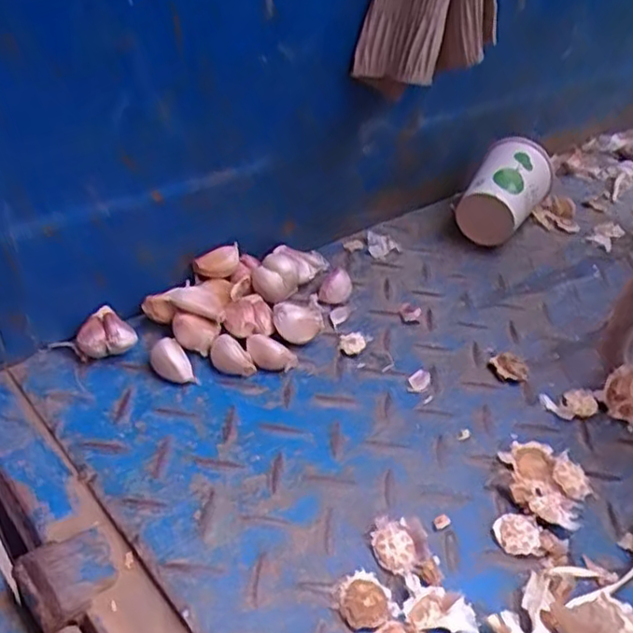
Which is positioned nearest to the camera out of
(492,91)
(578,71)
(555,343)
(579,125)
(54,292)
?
(54,292)

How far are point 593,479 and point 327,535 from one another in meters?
0.162

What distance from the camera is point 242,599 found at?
1.001 ft

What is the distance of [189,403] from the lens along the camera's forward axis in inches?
15.61

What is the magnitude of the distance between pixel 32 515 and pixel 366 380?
209mm

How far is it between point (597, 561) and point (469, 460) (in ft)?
0.273

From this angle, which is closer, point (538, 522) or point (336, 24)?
point (538, 522)

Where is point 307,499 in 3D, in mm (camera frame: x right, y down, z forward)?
(-5, 98, 355)

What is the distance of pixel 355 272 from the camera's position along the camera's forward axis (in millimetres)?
524

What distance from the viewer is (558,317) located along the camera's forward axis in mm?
511

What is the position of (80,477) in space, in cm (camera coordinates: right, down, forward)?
(-12.3, 8.4, 34.5)

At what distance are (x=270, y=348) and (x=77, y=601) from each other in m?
0.190

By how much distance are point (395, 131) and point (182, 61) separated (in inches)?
7.47

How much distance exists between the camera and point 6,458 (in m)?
0.349

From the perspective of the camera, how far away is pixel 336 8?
1.348 feet

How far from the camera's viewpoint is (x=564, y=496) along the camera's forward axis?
368 millimetres

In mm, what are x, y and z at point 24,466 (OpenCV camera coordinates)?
(-154, 79, 349)

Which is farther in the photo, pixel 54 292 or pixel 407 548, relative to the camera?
pixel 54 292

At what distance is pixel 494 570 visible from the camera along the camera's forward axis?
1.091ft

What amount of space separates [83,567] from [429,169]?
418mm

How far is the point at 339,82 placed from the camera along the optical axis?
1.490 ft

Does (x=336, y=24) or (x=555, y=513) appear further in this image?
(x=336, y=24)

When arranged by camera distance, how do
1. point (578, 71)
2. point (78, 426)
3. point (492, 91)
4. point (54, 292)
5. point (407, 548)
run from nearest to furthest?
point (407, 548), point (78, 426), point (54, 292), point (492, 91), point (578, 71)
